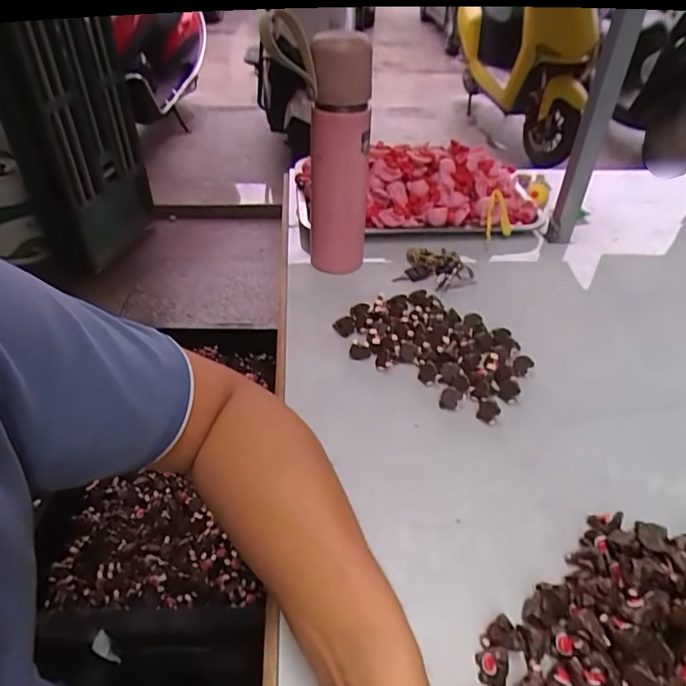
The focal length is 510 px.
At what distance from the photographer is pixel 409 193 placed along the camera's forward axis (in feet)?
2.39

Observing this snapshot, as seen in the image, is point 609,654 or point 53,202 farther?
point 53,202

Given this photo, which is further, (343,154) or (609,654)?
(343,154)

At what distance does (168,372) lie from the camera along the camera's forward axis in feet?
1.16

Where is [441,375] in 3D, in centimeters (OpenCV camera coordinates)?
(9.6, 3.1, 49.3)

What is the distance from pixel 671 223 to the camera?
760mm

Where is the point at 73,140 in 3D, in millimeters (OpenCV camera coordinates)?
(-897, -673, 1694)

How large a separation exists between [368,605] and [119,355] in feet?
0.69

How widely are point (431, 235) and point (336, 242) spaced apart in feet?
0.50

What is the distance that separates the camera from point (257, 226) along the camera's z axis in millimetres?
2180

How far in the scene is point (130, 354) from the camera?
32.9 centimetres

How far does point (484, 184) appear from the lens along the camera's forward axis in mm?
759

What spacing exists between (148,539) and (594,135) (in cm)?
73.9

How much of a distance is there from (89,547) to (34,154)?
147.0 cm

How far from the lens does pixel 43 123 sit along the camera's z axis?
1.57 meters

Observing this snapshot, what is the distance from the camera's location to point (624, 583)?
336 mm

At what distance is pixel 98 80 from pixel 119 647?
1.83 meters

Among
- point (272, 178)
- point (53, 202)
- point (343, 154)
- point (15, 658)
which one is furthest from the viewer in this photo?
point (272, 178)

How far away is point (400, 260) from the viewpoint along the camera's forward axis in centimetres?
69.2

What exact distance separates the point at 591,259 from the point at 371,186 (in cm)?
32.8

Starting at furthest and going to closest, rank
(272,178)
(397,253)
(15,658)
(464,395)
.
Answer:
(272,178), (397,253), (464,395), (15,658)

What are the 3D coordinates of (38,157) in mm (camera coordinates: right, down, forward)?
(-959, -585, 1602)

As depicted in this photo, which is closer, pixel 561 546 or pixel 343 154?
pixel 561 546
